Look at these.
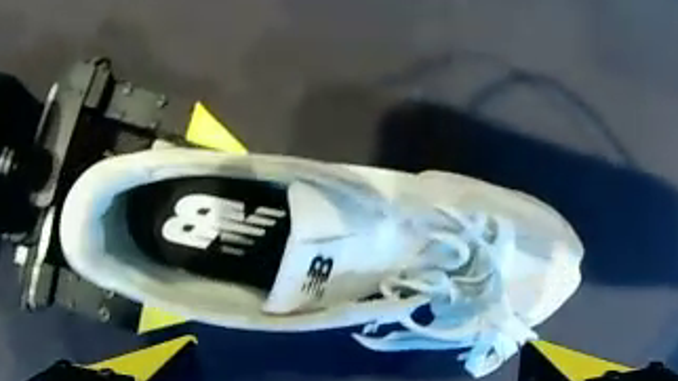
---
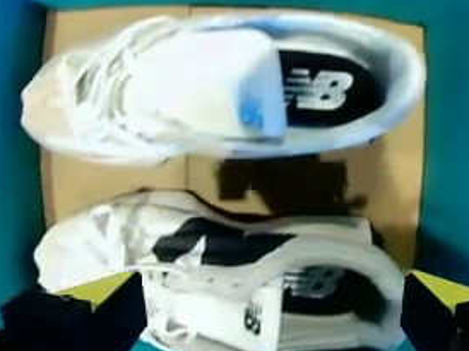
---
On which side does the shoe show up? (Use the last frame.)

Left.

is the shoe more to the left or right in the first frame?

Right.

